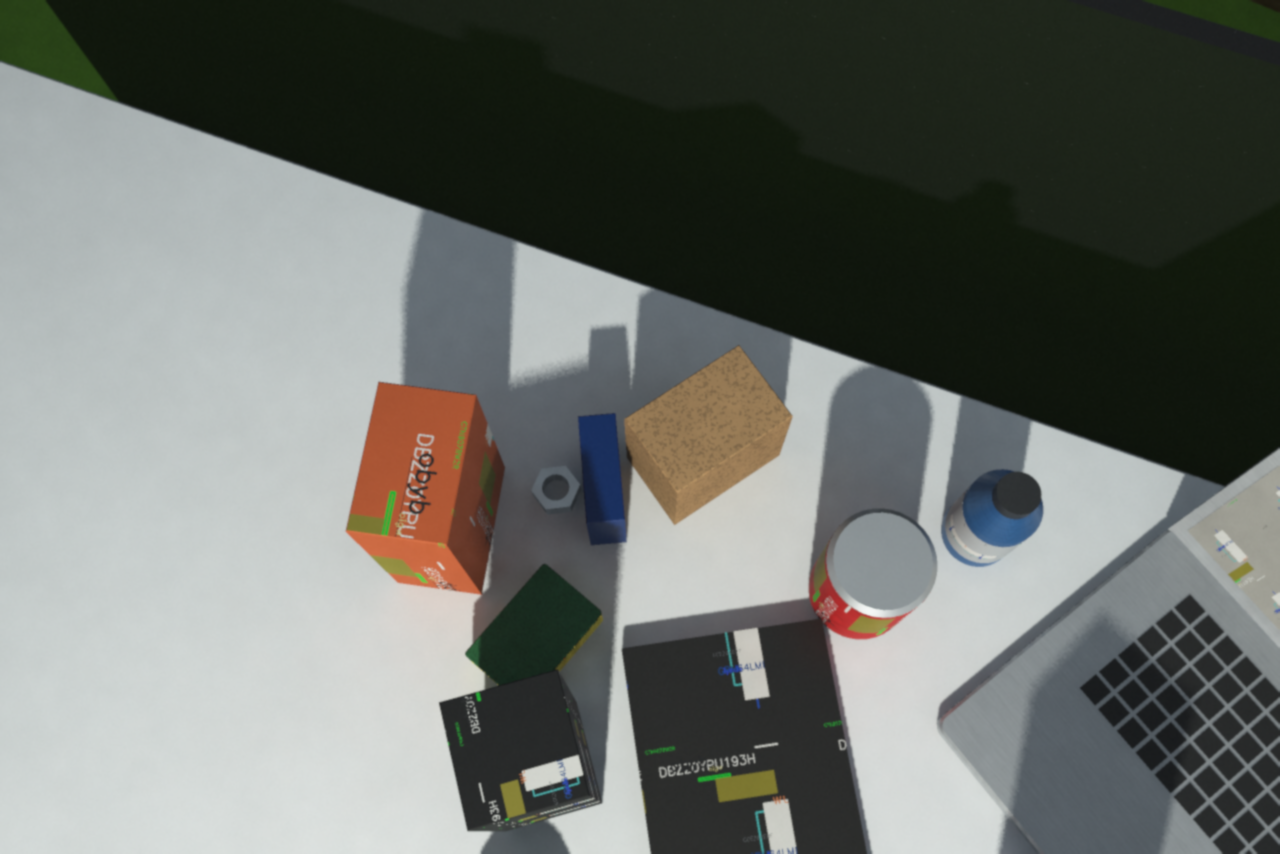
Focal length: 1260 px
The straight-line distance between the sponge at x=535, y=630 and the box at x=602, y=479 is 11.8 cm.
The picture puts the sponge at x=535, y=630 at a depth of 89.9 cm.
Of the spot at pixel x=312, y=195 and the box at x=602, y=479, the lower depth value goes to the box at x=602, y=479.
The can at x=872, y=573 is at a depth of 83.4 cm.
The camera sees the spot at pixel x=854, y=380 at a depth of 99.2 cm.
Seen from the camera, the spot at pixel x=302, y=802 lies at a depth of 89.8 cm.
